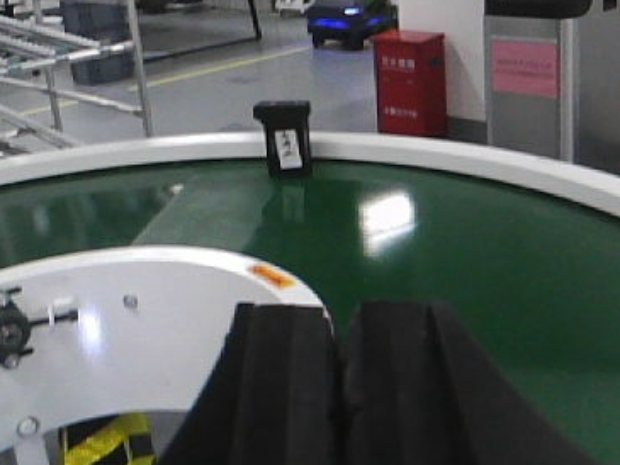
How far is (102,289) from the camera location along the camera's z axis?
3.706ft

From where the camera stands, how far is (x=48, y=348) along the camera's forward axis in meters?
1.132

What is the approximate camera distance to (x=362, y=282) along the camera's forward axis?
1078 mm

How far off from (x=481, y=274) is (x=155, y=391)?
453 millimetres

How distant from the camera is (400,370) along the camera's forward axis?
10.2 centimetres

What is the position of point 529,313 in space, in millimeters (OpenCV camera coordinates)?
(251, 92, 974)

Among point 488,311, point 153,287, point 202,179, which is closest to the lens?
point 488,311

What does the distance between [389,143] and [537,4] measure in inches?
66.22

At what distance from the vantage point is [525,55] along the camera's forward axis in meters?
2.956

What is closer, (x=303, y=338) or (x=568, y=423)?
(x=303, y=338)

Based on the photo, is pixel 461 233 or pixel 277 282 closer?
pixel 277 282

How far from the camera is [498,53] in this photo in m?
3.032

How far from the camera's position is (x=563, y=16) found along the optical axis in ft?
9.260

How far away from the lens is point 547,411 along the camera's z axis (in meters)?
0.808

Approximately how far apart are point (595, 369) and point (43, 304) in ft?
2.228

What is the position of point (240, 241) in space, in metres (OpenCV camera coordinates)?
(-0.100, 0.013, 1.222)

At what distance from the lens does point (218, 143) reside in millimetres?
1587

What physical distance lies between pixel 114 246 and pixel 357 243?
0.355 metres

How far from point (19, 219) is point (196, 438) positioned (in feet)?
4.467

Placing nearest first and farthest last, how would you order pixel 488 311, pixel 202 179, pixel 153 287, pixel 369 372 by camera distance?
pixel 369 372
pixel 488 311
pixel 153 287
pixel 202 179

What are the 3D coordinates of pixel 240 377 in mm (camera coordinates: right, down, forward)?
(-8, 17, 100)

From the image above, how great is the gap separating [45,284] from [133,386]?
0.587 feet
